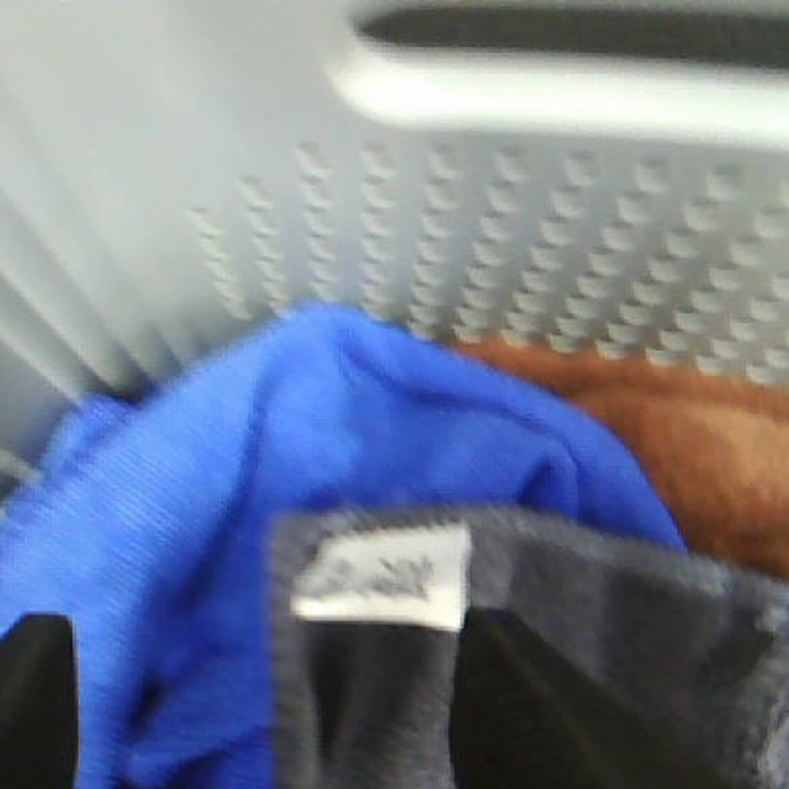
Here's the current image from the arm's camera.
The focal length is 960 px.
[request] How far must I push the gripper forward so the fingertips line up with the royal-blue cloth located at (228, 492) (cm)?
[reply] 6.5 cm
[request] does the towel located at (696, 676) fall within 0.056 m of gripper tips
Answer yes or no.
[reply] no
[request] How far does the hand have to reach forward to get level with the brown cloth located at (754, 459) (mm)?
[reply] 74 mm
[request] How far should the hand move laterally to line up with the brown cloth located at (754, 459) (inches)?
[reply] right 3.9 in
